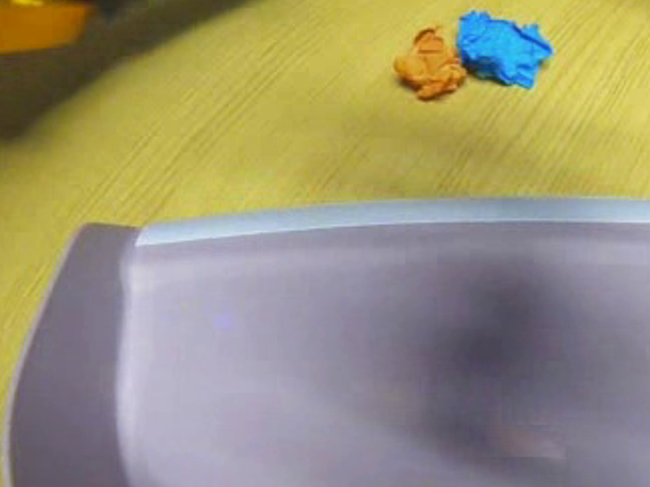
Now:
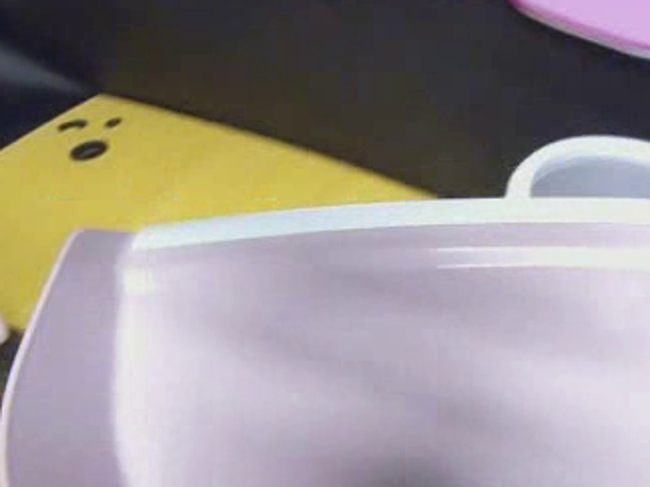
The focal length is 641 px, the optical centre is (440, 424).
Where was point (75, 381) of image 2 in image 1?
moved
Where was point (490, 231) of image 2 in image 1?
moved
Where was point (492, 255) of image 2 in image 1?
moved
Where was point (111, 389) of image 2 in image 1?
moved
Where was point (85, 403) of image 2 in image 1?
moved
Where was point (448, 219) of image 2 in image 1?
moved
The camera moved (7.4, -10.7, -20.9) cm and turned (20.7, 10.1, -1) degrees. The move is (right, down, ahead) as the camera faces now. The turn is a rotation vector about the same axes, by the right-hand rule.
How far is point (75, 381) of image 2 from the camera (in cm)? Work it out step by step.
Match in image 1: it moved, so can't triangulate
Estimated depth ≈ 15.8 cm
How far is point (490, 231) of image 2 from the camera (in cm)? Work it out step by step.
Match in image 1: it moved, so can't triangulate
Estimated depth ≈ 16.7 cm
